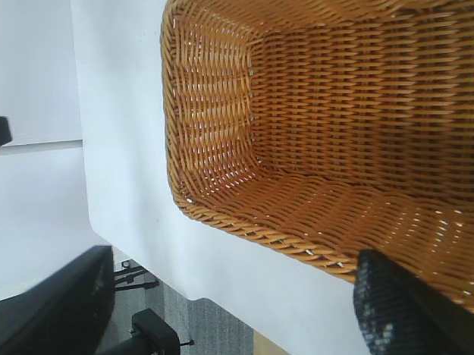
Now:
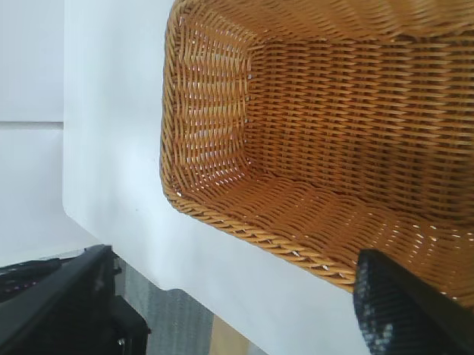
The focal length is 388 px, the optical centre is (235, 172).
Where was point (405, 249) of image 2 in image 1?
[427, 238]
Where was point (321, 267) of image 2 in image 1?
[336, 264]
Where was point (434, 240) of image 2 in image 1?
[459, 225]
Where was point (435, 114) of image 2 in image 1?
[447, 89]
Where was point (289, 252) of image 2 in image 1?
[301, 251]
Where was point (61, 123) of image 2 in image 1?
[80, 141]
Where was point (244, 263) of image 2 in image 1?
[265, 266]
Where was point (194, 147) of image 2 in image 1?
[201, 151]
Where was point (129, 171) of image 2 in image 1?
[146, 182]
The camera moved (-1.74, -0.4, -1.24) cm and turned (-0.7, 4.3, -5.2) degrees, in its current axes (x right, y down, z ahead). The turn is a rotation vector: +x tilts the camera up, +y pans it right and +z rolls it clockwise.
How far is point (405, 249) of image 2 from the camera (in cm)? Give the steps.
Match in image 1: (427, 238)
Lens distortion: small
Without the rotation = (427, 238) rotated by (0.7, -4.3, 5.2) degrees = (385, 246)
Parallax in x = 385 - 405 = -20 px
Pixels from centre = 385 - 235 = 150 px
Depth = (focal length × move right - pixels from centre × move ahead) / parallax = (388 × (-1.74) - 150 × (-1.24)) / (-20) = (-675.12 - (-186)) / (-20) = -489.12 / (-20) = 24.5 cm
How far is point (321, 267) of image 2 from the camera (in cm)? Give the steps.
Match in image 1: (336, 264)
Lens distortion: small
Without the rotation = (336, 264) rotated by (0.7, -4.3, 5.2) degrees = (297, 265)
Parallax in x = 297 - 321 = -24 px
Pixels from centre = 297 - 235 = 62 px
Depth = (focal length × move right - pixels from centre × move ahead) / parallax = (388 × (-1.74) - 62 × (-1.24)) / (-24) = (-675.12 - (-76.88)) / (-24) = -598.24 / (-24) = 24.9 cm
